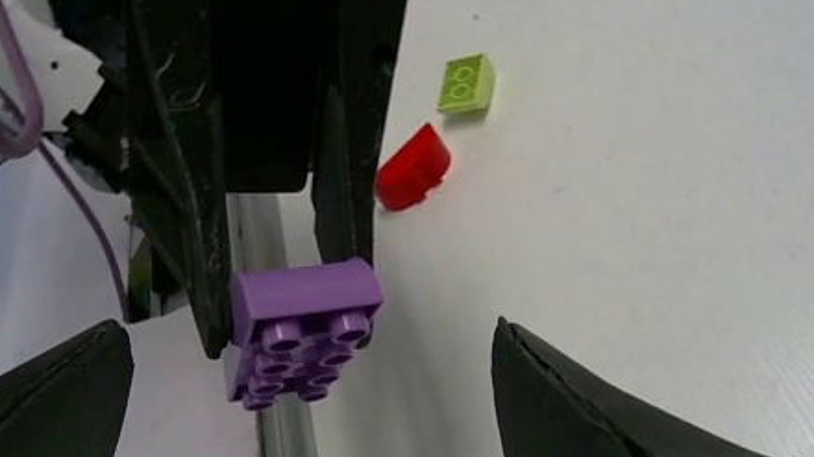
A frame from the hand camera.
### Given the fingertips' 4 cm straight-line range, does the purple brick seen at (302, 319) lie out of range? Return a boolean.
False

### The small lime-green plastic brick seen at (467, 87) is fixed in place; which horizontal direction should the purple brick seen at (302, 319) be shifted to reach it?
Right.

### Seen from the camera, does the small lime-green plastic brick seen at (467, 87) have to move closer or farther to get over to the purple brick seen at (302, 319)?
Closer.

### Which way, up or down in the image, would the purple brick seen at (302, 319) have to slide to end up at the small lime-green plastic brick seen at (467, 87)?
Up.

